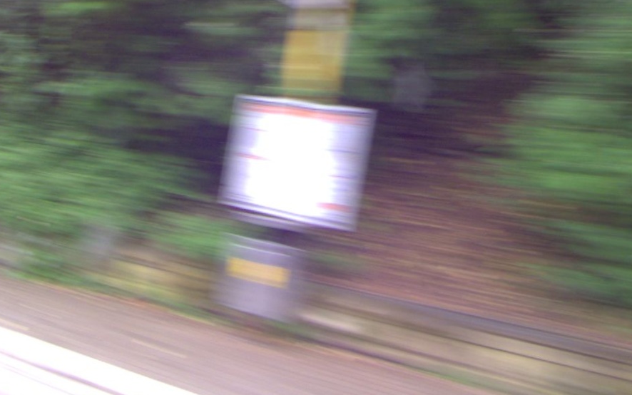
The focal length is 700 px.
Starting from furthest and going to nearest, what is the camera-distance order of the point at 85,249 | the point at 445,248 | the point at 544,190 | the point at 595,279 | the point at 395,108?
the point at 395,108 → the point at 85,249 → the point at 445,248 → the point at 544,190 → the point at 595,279

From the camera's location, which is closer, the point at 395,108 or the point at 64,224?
the point at 64,224

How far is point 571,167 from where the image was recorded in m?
5.10

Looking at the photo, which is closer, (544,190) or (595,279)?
(595,279)

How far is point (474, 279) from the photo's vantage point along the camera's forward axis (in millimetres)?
5758

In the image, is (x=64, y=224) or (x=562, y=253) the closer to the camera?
(x=562, y=253)

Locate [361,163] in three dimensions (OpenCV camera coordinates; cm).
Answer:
(47, -35, 755)

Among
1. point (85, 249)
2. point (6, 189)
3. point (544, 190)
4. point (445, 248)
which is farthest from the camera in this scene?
point (6, 189)

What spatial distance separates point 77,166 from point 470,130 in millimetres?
4227

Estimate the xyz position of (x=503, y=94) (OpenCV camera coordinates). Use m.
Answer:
(2.18, -1.17, 8.43)

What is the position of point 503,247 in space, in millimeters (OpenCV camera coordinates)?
(1552, 398, 6050)

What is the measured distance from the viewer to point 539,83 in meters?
8.63

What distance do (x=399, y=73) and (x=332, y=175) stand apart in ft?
10.8

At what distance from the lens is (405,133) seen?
7.87 metres

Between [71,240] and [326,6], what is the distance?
329cm

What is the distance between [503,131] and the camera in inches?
291

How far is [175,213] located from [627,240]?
4.11 metres

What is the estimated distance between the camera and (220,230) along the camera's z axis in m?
6.34

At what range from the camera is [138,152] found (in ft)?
24.4

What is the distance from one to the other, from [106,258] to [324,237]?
6.99 ft

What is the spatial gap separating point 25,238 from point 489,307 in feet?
15.5

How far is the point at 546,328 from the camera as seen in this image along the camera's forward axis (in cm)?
497

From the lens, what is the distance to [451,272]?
590cm
